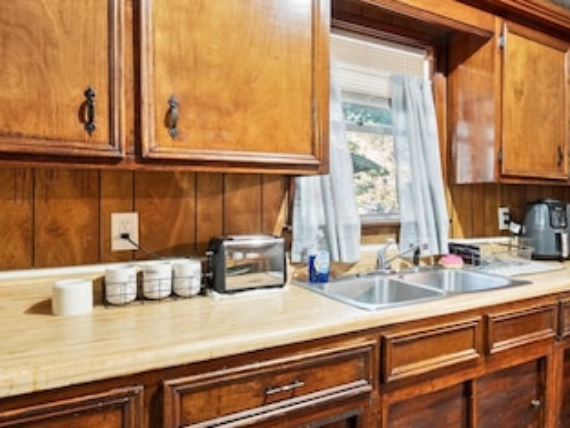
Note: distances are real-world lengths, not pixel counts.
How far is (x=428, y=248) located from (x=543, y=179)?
2.44 feet

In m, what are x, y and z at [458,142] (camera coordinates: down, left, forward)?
(-0.36, -0.89, 2.36)

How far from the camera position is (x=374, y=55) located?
2.25 metres

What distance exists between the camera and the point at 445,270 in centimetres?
217

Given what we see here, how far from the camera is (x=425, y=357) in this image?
1485 millimetres

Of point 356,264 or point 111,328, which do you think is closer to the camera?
point 111,328

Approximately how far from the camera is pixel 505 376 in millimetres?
1680

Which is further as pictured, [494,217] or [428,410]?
[494,217]

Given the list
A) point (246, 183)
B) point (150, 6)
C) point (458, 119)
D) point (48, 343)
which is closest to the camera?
point (48, 343)

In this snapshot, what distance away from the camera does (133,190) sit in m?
1.74

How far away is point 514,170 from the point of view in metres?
2.21

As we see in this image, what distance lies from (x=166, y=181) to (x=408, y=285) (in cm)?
101

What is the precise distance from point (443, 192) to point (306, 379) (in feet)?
4.32

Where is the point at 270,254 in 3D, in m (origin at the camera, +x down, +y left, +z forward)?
(0.14, 0.04, 1.74)

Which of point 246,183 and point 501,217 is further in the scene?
point 501,217

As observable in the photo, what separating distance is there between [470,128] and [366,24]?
71 centimetres

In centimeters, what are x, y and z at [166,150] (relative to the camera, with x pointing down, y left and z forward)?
(-18, 32, 147)

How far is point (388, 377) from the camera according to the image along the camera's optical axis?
142 centimetres

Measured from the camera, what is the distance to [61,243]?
1653 millimetres

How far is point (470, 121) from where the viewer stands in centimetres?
228

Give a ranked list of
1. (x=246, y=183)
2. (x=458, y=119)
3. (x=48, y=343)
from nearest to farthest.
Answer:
(x=48, y=343) < (x=246, y=183) < (x=458, y=119)

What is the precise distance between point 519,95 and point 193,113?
1607 millimetres

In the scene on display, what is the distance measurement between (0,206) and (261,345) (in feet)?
2.99
